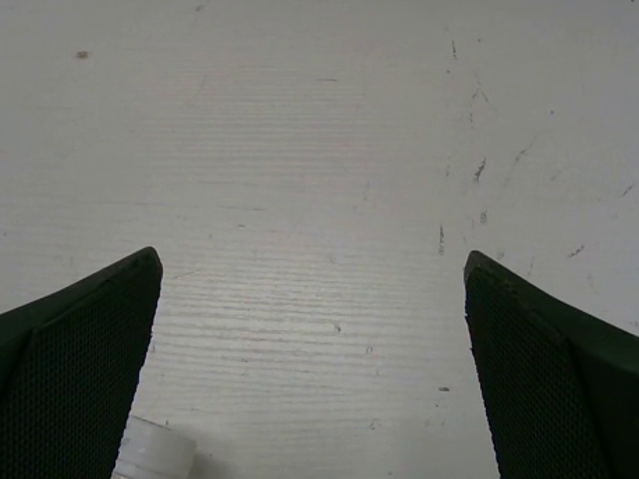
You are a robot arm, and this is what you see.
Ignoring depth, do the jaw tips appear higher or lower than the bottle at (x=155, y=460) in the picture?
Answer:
Higher.
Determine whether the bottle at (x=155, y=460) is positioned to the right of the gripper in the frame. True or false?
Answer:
False.
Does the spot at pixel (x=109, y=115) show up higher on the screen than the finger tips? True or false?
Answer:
True.
